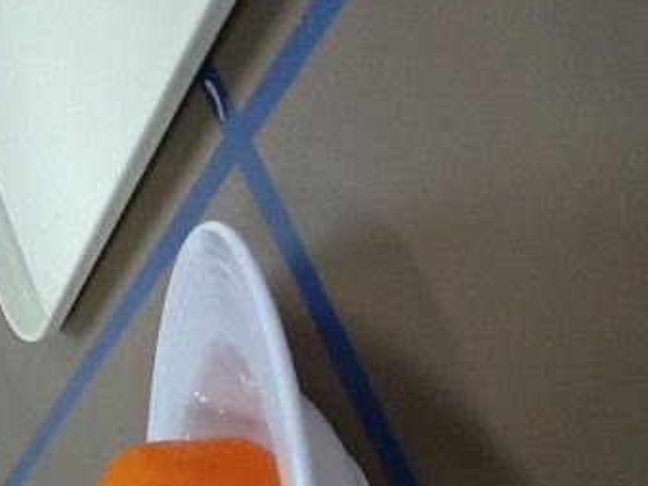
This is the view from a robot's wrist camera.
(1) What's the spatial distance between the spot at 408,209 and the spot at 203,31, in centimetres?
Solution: 8.6 centimetres.
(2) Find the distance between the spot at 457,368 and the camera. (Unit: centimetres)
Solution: 20.9 centimetres.
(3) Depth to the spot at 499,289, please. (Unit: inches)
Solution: 7.8 inches.
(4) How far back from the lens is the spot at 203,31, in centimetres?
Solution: 25.9 centimetres.
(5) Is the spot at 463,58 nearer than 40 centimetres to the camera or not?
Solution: Yes.
